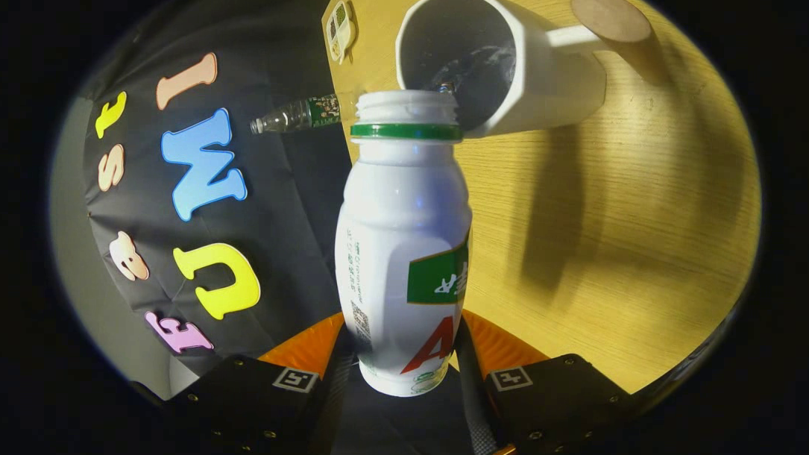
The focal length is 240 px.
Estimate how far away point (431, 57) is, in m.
0.11
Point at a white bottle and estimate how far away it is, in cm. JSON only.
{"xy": [402, 238], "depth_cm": 7.6}
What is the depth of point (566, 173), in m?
0.17
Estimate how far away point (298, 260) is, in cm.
71.7
